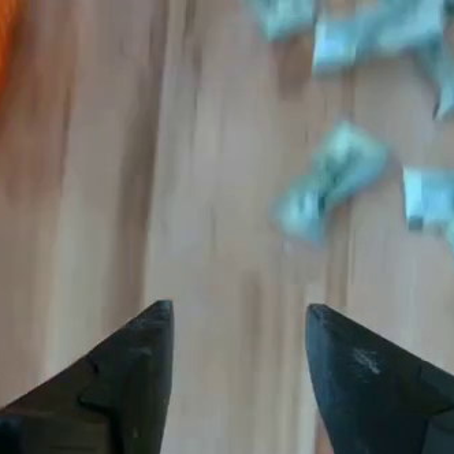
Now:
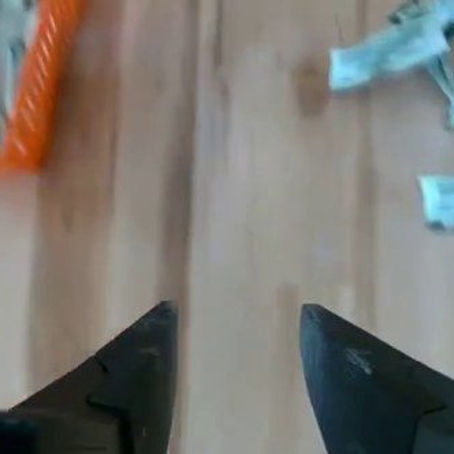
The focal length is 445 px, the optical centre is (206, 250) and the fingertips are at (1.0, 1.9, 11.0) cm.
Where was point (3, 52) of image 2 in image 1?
out of view
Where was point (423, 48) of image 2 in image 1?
[415, 29]
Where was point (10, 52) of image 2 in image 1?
out of view
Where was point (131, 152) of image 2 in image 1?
[86, 122]
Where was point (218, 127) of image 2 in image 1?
[186, 100]
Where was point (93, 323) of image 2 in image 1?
[36, 313]
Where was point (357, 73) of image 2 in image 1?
[342, 50]
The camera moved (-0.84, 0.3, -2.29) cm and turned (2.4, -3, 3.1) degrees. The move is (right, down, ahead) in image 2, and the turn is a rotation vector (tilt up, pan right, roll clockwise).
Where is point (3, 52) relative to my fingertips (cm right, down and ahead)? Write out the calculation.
Same point in image 1: out of view, so can't triangulate
Depth: about 23.9 cm
Right of the camera = (x - centre x) * depth / focal length = (3 - 206) * 23.9 / 445 = -10.9 cm
Down from the camera = (y - centre y) * depth / focal length = (52 - 250) * 23.9 / 445 = -10.6 cm
From the fingertips = (right, down, depth) - fingertips = (-10.9, -10.6, 23.9) - (1.0, 1.9, 11.0) = (-11.9, -12.5, 12.9) cm
Would the fingertips close on that exact spot? no
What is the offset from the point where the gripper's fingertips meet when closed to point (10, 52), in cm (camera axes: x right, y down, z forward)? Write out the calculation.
Same point in image 1: out of view, so can't triangulate
Depth: about 23.8 cm
Right of the camera: about -10.6 cm
Down from the camera: about -10.7 cm
From the fingertips = (right, down, depth) - fingertips = (-10.6, -10.7, 23.8) - (1.0, 1.9, 11.0) = (-11.6, -12.6, 12.8) cm
Would the fingertips close on that exact spot? no
